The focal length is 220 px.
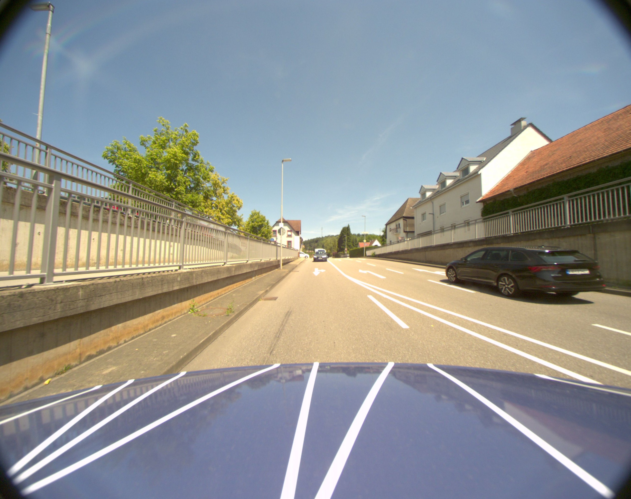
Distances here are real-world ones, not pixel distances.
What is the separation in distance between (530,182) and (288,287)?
64.4 feet

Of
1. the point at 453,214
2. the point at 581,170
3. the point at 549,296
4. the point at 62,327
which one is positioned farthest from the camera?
the point at 453,214

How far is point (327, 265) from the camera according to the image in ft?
71.3

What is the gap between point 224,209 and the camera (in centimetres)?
2498

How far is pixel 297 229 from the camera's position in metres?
60.4

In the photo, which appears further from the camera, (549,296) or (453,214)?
(453,214)

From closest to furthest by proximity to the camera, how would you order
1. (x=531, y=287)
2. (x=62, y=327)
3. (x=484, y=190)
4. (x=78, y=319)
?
1. (x=62, y=327)
2. (x=78, y=319)
3. (x=531, y=287)
4. (x=484, y=190)

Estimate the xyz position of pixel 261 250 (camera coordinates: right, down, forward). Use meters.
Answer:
(-3.00, -0.09, 12.09)

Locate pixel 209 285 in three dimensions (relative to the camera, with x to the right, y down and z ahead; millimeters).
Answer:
(-2828, 897, 5864)

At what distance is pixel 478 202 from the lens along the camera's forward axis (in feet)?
69.6

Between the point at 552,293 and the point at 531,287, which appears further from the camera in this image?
the point at 531,287

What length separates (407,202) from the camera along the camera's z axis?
42.5 metres

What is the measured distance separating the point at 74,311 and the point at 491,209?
85.3 ft

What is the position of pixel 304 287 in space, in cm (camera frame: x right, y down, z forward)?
(-54, 158, 983)

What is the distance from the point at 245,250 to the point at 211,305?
3560 mm

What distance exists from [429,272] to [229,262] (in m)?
12.0

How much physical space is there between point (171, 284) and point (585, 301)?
843cm

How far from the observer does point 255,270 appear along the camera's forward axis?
10.2m

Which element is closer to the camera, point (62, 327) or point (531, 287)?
point (62, 327)

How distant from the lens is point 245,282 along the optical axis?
9.17 m

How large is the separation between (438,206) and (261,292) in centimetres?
2829

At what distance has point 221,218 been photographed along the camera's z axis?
24.4 meters

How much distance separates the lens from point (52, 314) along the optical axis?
238 centimetres
